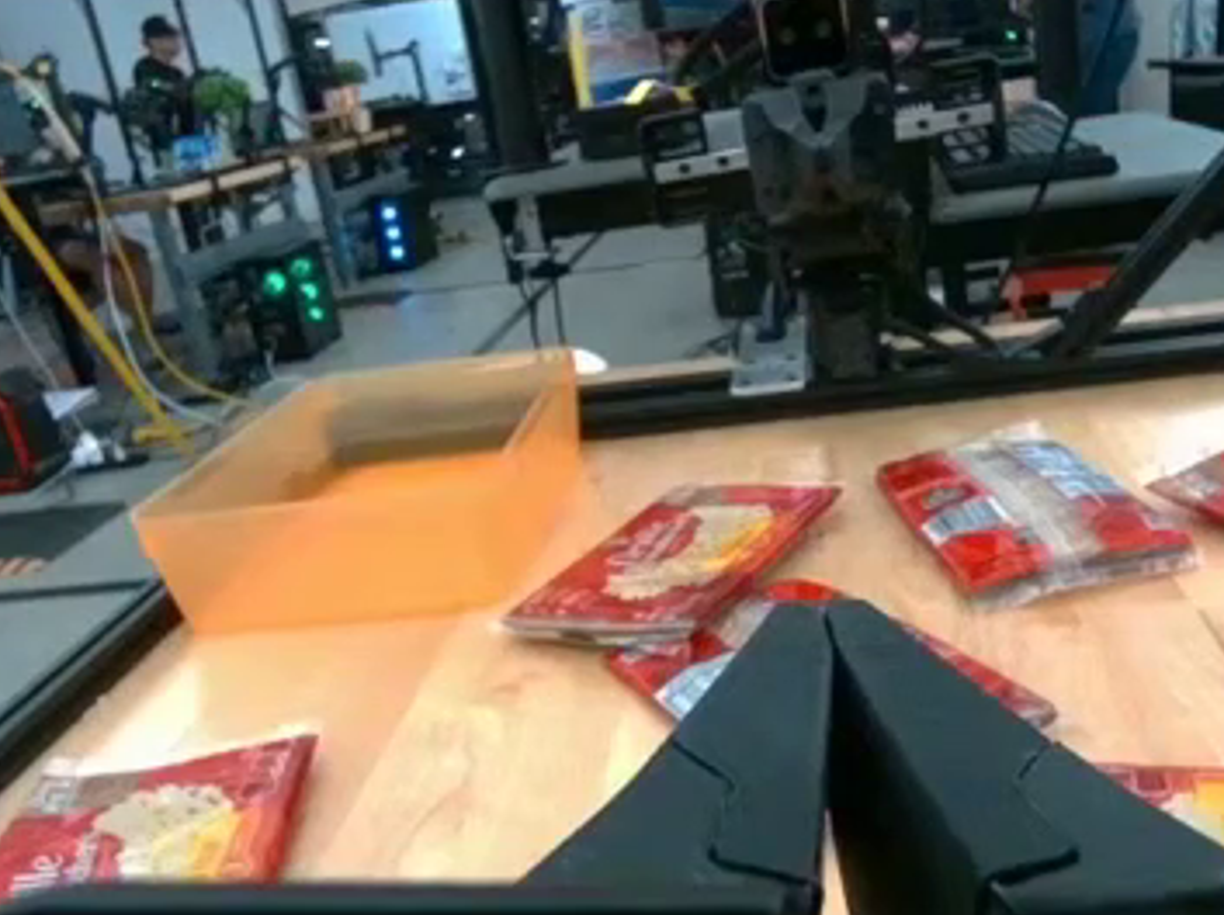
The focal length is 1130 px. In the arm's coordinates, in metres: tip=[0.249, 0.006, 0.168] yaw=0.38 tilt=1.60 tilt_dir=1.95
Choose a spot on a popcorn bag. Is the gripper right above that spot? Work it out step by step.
Popcorn bag: at (178, 823)
Where the gripper would land: below the image
Gap right in the image ≈ -0.236 m
Gap up in the image ≈ 0.240 m
Image right, in the arm's axes = (cos(yaw), sin(yaw)) = (cos(0.38), sin(0.38)) = (0.929, 0.371)
Image up, in the arm's axes = (-sin(yaw), cos(yaw)) = (-0.371, 0.929)
Move = gap right * image right + gap up * image up = -0.236 * (0.929, 0.371) + 0.240 * (-0.371, 0.929) = (-0.308, 0.135) m
New position = tip + move = (0.249, 0.006) + (-0.308, 0.135) = (-0.059, 0.141) m
Length of the move = sqrt((-0.308)^2 + 0.135^2) = 0.336 m
Lined up (within 0.02 m)? 0.336 >= 0.02, so no
